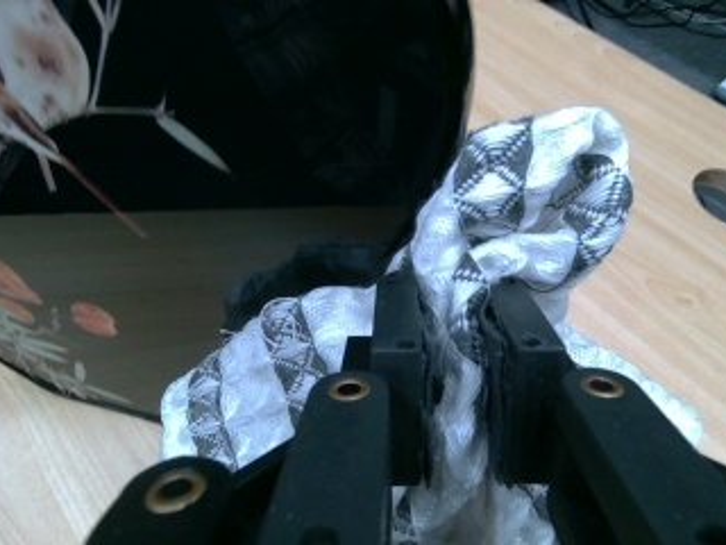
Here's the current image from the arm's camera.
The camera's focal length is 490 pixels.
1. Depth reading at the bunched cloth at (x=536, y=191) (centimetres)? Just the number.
9
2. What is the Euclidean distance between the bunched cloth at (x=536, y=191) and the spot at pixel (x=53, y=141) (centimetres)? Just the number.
11
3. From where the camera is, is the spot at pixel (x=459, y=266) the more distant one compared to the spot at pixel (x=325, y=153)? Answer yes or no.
No.
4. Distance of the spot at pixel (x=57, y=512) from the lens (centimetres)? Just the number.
21
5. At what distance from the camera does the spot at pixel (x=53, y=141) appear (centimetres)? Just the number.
12
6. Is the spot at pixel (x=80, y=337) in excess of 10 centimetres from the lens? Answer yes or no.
Yes.
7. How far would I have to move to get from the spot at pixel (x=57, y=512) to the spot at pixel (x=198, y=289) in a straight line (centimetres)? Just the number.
14
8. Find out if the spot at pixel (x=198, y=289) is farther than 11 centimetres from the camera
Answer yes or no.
Yes.
